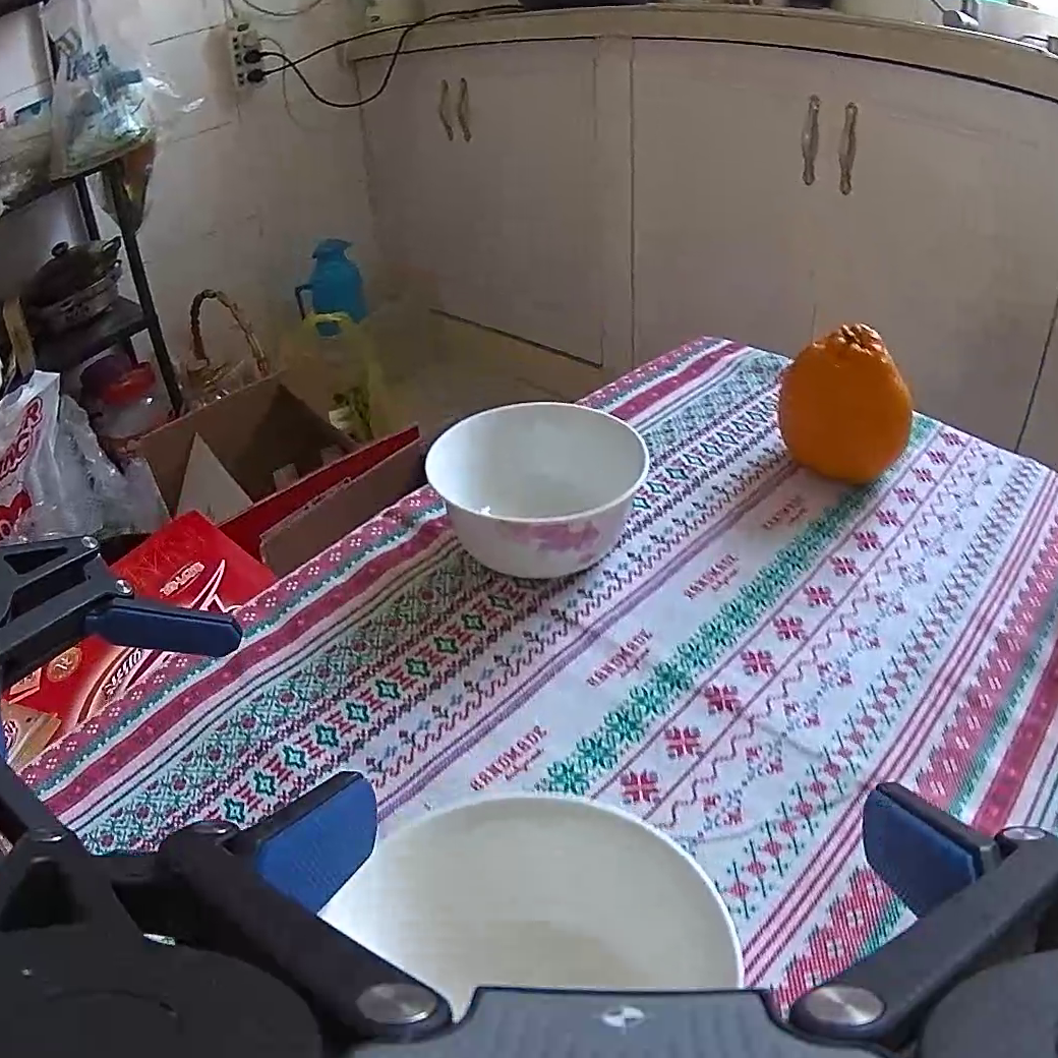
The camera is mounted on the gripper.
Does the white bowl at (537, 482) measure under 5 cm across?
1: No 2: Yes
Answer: 1
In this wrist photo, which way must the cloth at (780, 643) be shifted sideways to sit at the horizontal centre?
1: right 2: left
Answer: 2
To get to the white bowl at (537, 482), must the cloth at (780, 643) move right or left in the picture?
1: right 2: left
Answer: 2
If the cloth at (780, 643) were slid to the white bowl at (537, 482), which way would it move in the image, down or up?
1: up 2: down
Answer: 1
